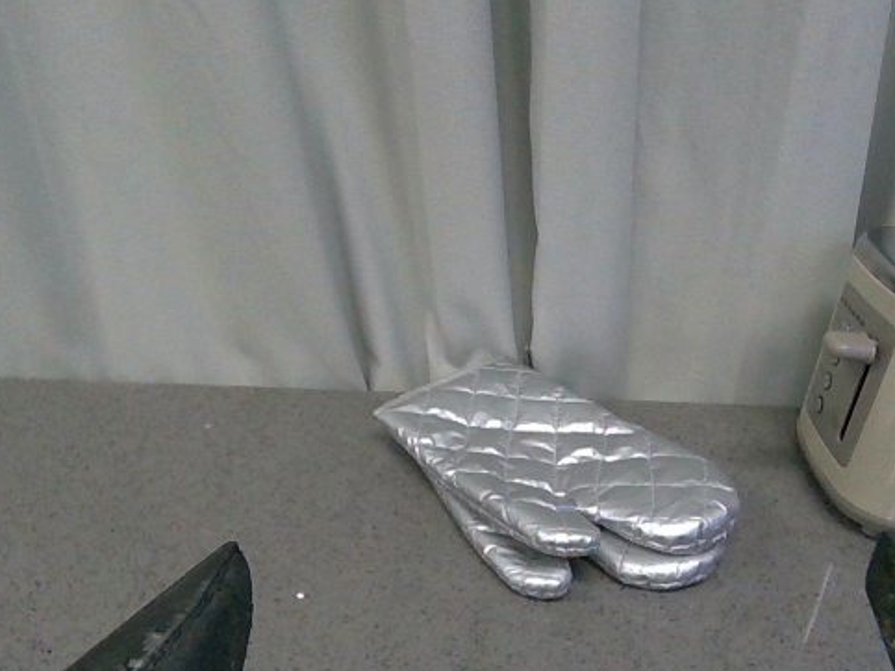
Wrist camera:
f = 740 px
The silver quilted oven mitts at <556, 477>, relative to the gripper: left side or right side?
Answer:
right
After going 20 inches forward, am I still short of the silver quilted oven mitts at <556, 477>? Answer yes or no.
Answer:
no
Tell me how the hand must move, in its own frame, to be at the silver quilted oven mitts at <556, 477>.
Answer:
right 1.8 inches, then down 9.4 inches, then forward 14.6 inches
